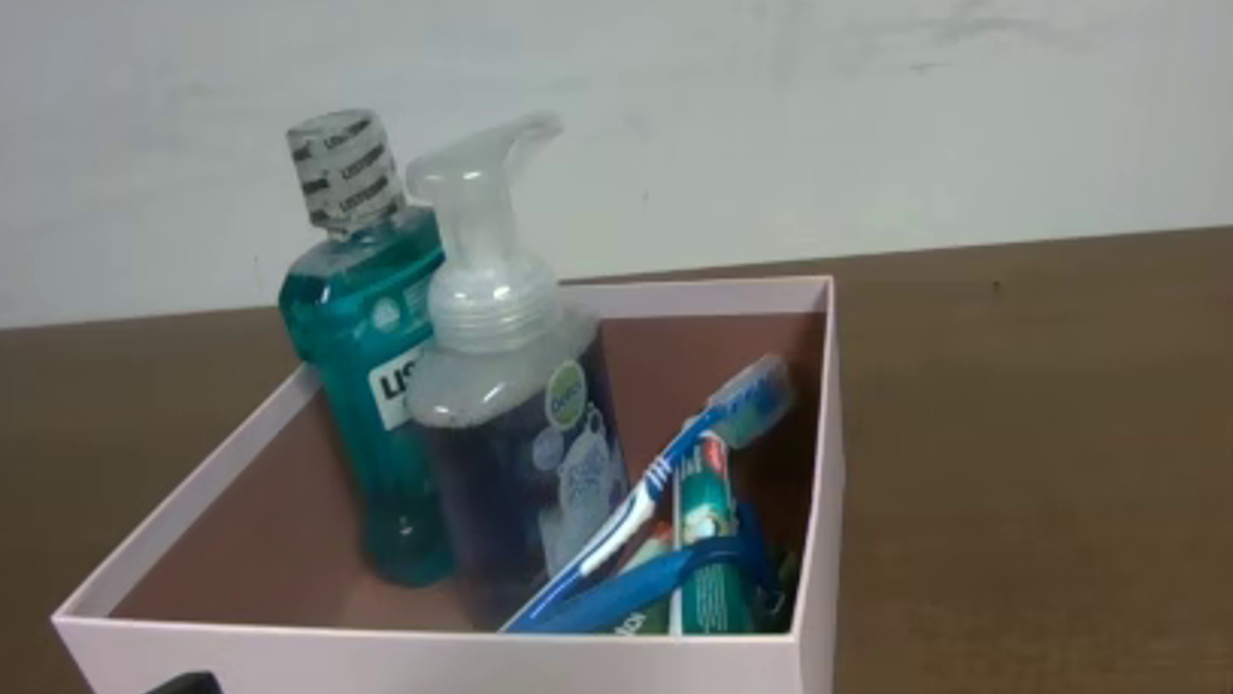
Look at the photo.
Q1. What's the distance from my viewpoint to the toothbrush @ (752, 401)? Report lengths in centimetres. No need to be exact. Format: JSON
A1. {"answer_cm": 39}

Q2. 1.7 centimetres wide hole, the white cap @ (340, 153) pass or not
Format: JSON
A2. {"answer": false}

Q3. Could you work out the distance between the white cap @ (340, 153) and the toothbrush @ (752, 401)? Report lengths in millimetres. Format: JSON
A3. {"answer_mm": 175}

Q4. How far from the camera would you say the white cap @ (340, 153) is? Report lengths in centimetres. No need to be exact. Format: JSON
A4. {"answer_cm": 33}

